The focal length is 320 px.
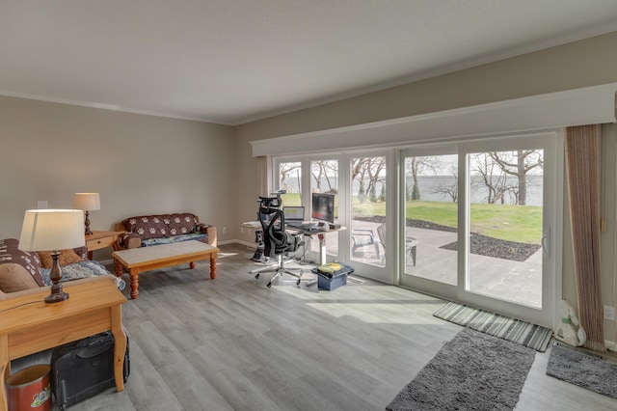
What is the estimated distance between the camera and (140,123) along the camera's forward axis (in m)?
5.71

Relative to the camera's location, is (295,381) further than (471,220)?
No

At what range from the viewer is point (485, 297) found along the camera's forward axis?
352 cm

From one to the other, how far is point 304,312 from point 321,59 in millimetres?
2715

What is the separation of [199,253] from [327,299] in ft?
6.48

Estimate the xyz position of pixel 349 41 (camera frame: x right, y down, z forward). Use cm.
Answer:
(37, -146, 283)

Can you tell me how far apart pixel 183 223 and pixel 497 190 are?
5137mm

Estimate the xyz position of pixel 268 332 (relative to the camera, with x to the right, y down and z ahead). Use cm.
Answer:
(-39, 124, 310)

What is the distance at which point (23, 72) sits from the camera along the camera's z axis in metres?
3.63

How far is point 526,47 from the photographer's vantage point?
2.95 m

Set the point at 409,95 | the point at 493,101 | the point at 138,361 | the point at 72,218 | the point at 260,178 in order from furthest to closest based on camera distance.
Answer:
1. the point at 260,178
2. the point at 409,95
3. the point at 493,101
4. the point at 138,361
5. the point at 72,218

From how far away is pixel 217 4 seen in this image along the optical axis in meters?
2.21

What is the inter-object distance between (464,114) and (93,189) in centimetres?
562

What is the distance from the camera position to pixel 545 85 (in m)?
2.91

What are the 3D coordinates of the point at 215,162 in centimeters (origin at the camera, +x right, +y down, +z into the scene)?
(-199, -92, 677)

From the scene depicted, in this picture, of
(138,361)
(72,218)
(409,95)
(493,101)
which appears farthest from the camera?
(409,95)

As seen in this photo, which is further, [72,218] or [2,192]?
[2,192]

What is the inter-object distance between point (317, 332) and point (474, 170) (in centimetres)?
244

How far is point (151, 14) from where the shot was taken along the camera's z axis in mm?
2344

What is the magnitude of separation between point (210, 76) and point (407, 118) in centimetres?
242

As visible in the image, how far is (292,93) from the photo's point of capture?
4.50m

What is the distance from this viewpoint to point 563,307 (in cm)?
288
